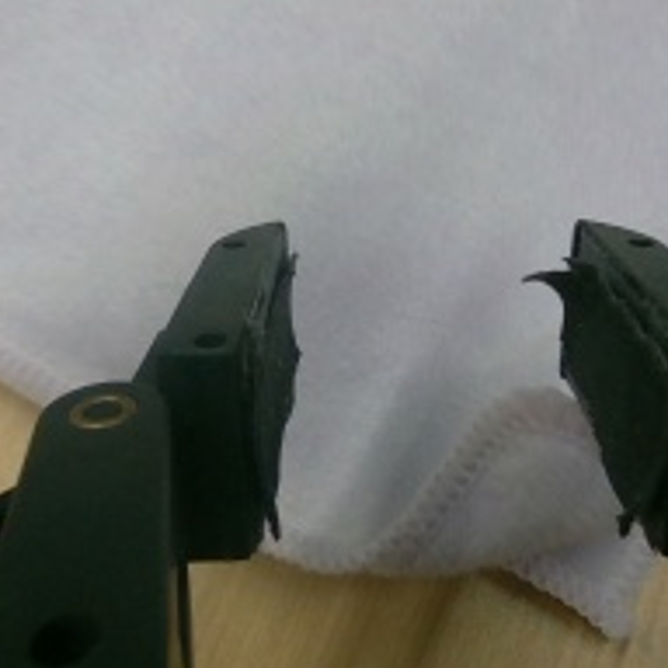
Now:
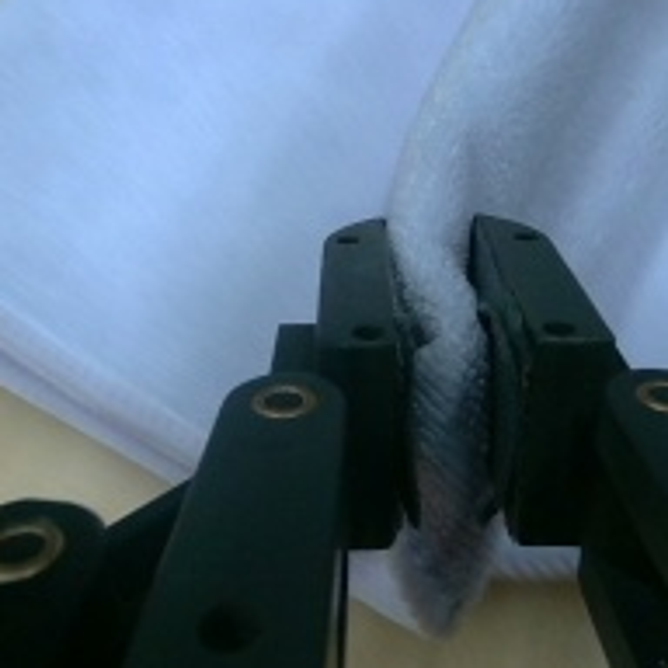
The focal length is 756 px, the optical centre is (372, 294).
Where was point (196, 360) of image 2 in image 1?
hidden
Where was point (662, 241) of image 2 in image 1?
hidden
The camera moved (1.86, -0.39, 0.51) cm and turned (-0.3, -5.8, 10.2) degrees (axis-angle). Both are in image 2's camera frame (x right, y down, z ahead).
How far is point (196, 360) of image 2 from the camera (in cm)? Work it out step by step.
Match in image 1: hidden, so can't triangulate
Depth by eye ≈ 13.6 cm
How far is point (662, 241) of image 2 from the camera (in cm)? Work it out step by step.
Match in image 1: hidden, so can't triangulate
Depth by eye ≈ 12.9 cm
